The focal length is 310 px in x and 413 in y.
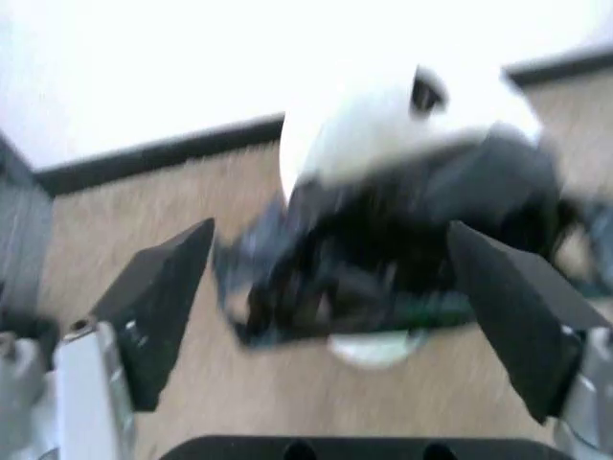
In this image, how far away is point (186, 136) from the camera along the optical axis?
0.595 meters

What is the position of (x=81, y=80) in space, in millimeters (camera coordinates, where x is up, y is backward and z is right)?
(178, -478, -348)

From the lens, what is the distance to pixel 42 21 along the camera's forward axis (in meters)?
0.415

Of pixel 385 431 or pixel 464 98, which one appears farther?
pixel 385 431

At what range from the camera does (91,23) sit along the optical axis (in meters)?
0.430

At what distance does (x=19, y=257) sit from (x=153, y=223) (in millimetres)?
232

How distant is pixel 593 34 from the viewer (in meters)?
0.648

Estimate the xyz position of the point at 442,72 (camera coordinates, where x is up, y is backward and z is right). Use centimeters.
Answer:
(14.5, -37.4, 16.6)

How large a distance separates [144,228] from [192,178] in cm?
11.6

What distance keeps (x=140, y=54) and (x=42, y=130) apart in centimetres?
20.9

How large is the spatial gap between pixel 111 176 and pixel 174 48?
253 mm

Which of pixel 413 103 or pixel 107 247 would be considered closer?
pixel 413 103

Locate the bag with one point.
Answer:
[383,249]

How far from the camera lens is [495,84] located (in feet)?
1.119

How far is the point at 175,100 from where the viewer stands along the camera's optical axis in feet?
1.766

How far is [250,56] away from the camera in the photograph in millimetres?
516

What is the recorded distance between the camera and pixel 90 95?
1.628ft
